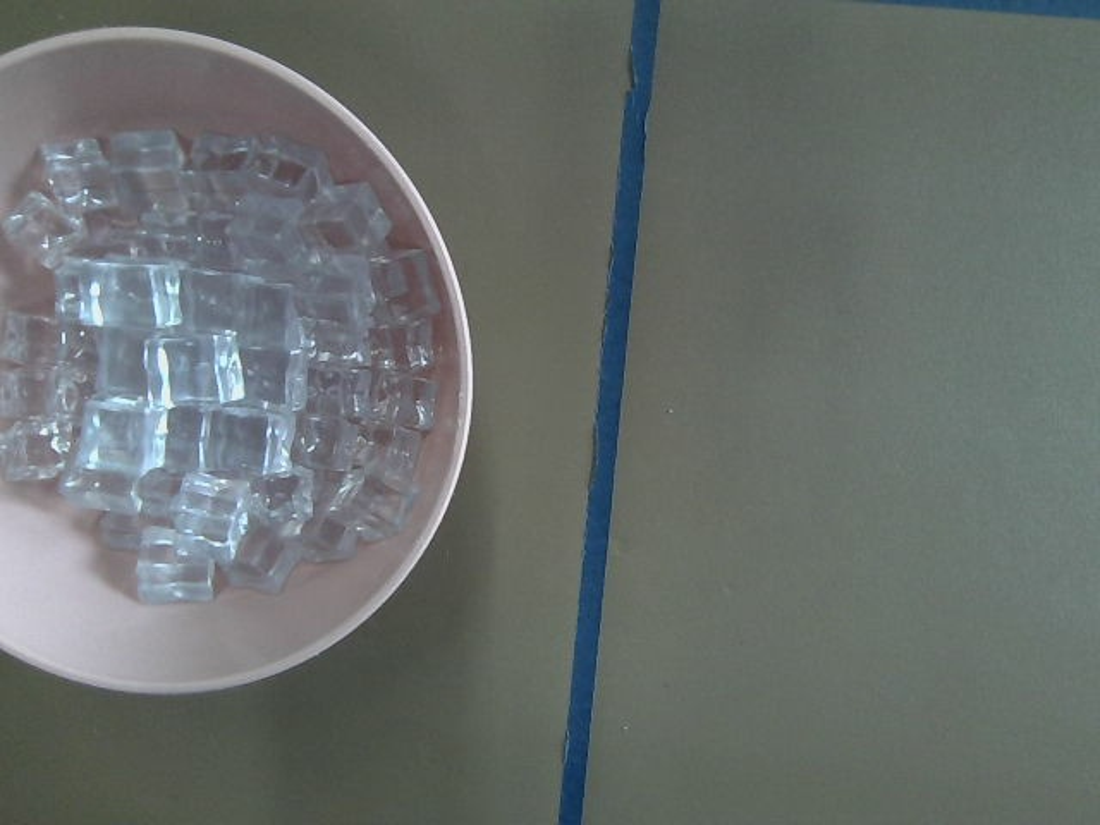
Prompt: Using a camera-centered coordinate system with x right, y down, z forward, where is the ice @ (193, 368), in millimetres?
Response: (-127, -15, 282)

